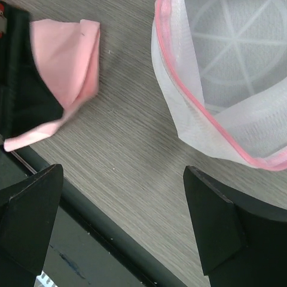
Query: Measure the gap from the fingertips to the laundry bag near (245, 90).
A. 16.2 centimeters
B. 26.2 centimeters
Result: A.
